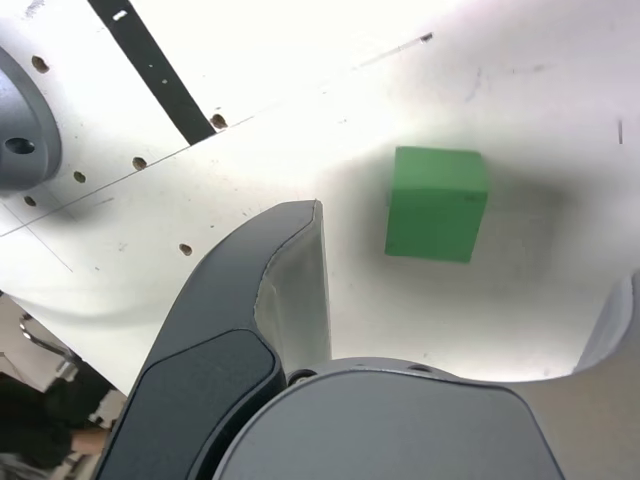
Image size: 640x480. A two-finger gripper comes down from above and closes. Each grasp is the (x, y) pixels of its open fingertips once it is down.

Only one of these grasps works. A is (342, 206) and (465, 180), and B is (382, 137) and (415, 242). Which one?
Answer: B

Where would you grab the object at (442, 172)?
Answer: [[370, 186], [495, 198]]

